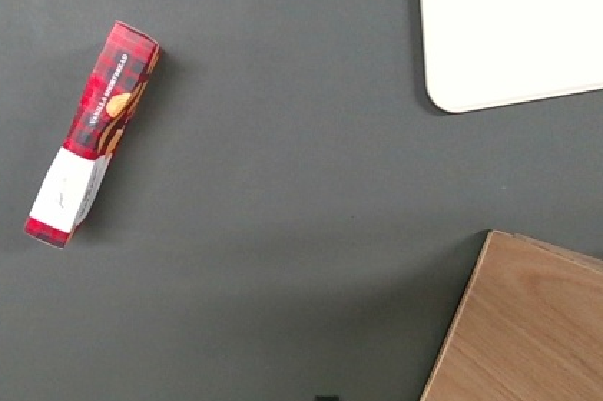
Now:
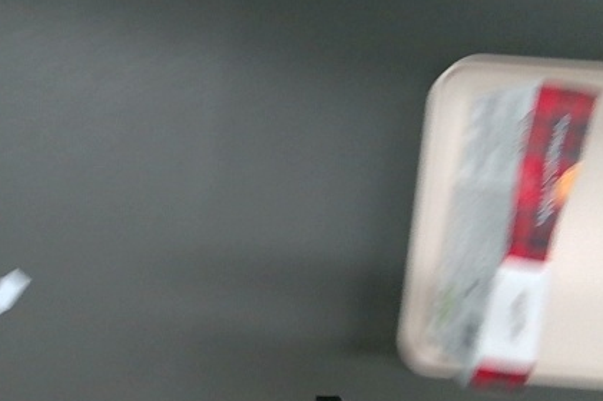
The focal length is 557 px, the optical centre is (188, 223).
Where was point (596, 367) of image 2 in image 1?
[592, 73]
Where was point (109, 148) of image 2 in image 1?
out of view
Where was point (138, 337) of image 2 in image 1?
[220, 138]
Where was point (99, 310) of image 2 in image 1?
[184, 123]
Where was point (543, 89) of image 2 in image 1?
out of view
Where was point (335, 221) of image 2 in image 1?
[359, 1]
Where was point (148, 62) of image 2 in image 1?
out of view
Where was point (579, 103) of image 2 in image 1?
out of view
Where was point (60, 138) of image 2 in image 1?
out of view
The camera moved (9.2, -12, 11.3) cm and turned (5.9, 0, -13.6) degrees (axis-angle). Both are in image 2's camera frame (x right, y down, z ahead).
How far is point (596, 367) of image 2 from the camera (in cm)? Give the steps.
Match in image 1: (592, 73)
Lens distortion: small
Corrected for the turn = (592, 73) rotated by (-5.9, 0, 13.6) degrees = (604, 229)
Parallax in y = 229 - 367 = -138 px
Pixels from centre = 229 - 223 = 6 px
Depth = (focal length · move down - pixels from centre · move ahead) / parallax = (557 · (-12) - 6 · 11.3) / (-138) = (-6684 - 67.8) / (-138) = -6751.8 / (-138) = 48.9 cm
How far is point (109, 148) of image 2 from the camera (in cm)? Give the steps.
Match in image 1: out of view, so can't triangulate
Estimated depth ≈ 47.0 cm
